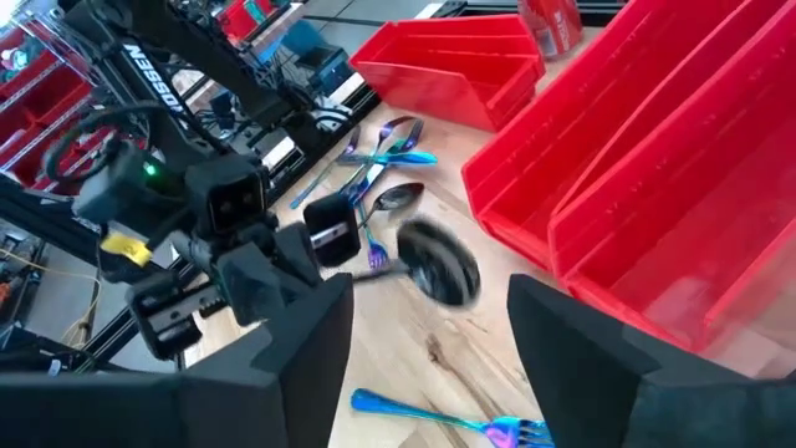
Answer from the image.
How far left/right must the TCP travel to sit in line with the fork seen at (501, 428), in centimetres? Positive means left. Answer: -6.8
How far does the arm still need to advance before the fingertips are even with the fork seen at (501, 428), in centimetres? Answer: 13.4
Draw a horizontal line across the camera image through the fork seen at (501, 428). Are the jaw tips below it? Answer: no
